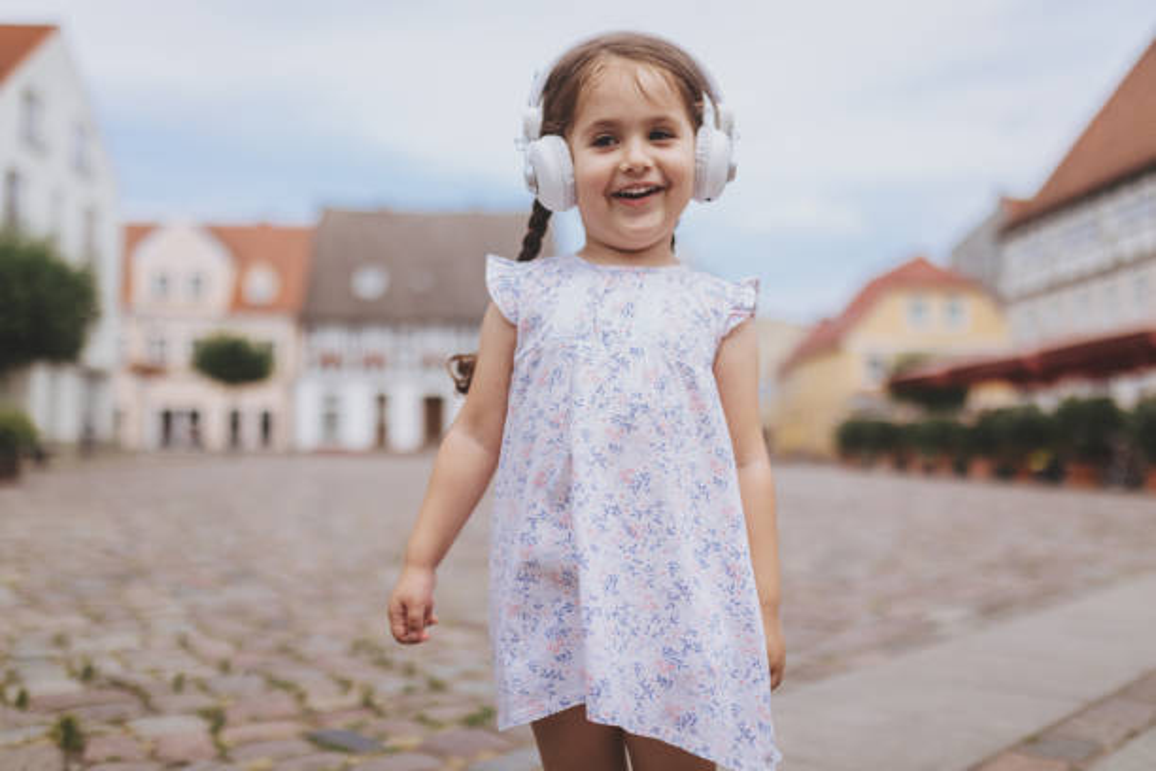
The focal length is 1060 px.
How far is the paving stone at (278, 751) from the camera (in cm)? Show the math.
Endpoints: (232, 760), (314, 751)
Actual size ≈ 22.7 cm
Size in the image = √((314 - 232)² + (760 - 751)²) = 82 px
Distance from the camera = focal length × actual size / size in the image = 1060 × 22.7 / 82 = 293.4 cm
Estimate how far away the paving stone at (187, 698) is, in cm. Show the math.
Endpoints: (150, 700), (222, 706)
Actual size ≈ 23.3 cm
Size in the image = √((222 - 150)² + (706 - 700)²) = 72 px
Distance from the camera = focal length × actual size / size in the image = 1060 × 23.3 / 72 = 343.0 cm
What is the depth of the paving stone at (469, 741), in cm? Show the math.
Endpoints: (422, 743), (508, 745)
Actual size ≈ 24.7 cm
Size in the image = √((508 - 422)² + (745 - 743)²) = 86 px
Distance from the camera = focal length × actual size / size in the image = 1060 × 24.7 / 86 = 304.4 cm
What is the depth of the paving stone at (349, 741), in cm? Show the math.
Endpoints: (306, 735), (383, 746)
Actual size ≈ 22.2 cm
Size in the image = √((383 - 306)² + (746 - 735)²) = 78 px
Distance from the camera = focal length × actual size / size in the image = 1060 × 22.2 / 78 = 301.7 cm
